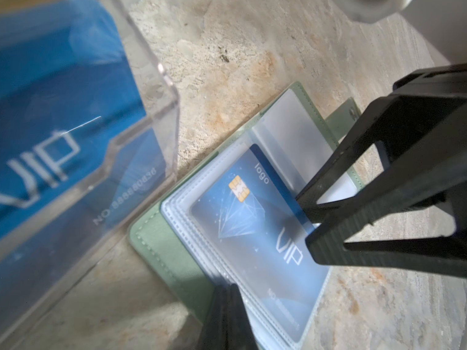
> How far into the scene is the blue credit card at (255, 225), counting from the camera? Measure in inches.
Approximately 4.1 in.
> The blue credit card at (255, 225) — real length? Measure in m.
Approximately 0.085 m.
